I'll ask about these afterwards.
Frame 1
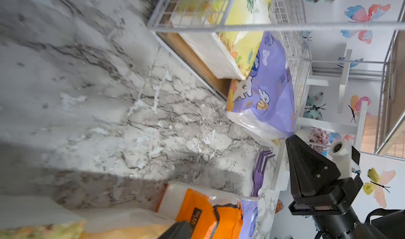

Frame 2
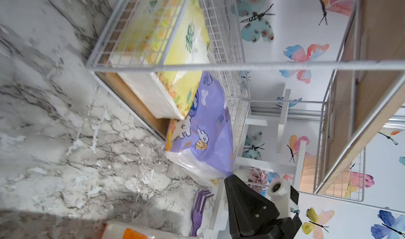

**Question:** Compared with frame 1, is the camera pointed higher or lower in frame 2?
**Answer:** higher

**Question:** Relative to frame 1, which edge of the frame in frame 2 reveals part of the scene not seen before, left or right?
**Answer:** right

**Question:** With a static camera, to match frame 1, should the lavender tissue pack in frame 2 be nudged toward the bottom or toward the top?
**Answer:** toward the top

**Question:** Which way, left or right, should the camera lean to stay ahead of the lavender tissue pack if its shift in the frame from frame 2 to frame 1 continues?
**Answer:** right

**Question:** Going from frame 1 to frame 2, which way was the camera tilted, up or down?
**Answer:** up

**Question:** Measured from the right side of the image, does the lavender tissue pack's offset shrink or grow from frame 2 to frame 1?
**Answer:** shrink

